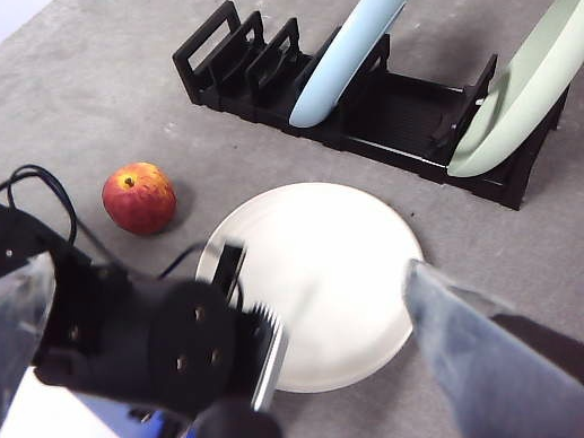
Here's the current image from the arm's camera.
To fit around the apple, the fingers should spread 70 millimeters.
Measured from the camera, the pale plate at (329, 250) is 486 millimeters away.
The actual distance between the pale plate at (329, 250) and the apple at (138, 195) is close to 195 millimeters.
